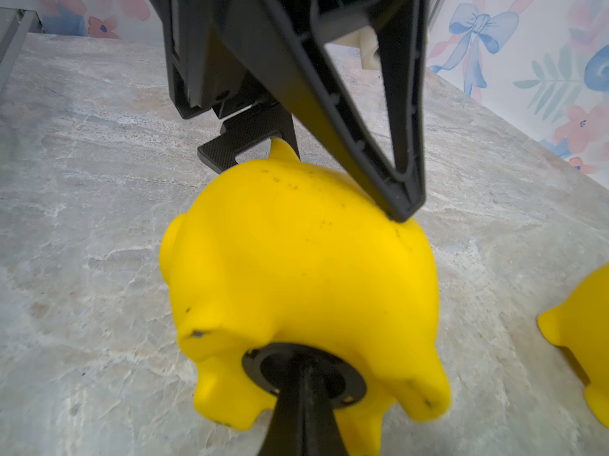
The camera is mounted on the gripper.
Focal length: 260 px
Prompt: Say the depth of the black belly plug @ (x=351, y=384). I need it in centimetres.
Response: 8.5

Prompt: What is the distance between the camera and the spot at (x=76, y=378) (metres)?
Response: 0.123

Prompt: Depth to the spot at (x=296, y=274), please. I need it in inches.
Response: 3.0

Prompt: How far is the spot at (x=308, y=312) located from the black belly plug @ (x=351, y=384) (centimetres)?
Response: 3.0

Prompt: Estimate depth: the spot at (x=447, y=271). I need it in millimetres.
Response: 216

